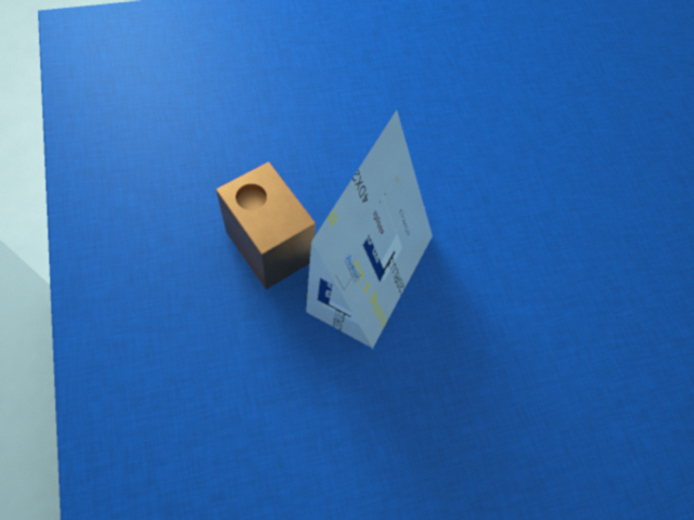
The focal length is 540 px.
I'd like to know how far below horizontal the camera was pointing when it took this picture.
65 deg.

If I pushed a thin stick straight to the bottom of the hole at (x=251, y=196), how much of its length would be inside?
8 mm.

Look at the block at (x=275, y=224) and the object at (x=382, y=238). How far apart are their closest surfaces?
19 mm.

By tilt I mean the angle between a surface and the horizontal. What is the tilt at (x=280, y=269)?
90 deg.

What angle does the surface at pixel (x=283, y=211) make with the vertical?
90 deg.

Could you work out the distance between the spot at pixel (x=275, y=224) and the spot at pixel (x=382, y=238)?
82 mm.

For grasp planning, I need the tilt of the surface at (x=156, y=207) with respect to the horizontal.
0 deg.

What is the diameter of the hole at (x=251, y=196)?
24 mm.

